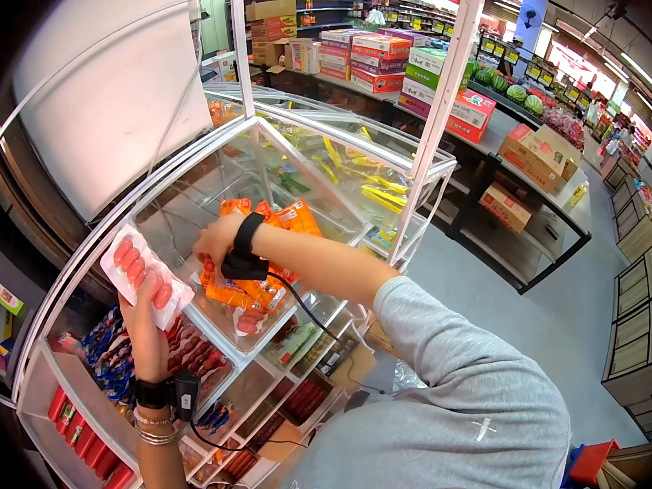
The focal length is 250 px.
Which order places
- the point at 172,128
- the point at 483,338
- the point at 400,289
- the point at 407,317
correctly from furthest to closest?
the point at 172,128 > the point at 400,289 > the point at 407,317 > the point at 483,338

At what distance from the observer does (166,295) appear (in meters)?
0.253

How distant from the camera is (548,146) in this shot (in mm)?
986

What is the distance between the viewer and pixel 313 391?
91.5 cm

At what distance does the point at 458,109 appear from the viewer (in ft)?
3.549

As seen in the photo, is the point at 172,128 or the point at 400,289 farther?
the point at 172,128

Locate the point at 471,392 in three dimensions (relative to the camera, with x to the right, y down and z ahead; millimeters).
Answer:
(122, 127, 161)

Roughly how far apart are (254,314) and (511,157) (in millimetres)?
1446

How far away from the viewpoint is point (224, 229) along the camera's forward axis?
34.6cm

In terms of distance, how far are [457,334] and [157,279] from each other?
0.333m

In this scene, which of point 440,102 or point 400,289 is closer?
point 440,102

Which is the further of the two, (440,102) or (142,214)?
(142,214)

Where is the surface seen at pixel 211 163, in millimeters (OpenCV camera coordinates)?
(-267, -186, 513)

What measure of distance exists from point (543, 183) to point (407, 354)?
1.366 meters

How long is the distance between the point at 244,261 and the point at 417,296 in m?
0.237

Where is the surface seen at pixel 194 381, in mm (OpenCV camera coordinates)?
(-165, 163, 242)

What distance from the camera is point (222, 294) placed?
0.402m

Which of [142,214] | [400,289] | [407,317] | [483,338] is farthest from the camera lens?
[142,214]

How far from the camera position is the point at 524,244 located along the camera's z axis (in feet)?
4.898

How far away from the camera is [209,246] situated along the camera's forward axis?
352 mm

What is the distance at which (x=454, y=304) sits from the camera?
1.583 metres

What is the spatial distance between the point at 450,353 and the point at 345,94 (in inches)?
79.14

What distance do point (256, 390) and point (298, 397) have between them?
1.280 feet
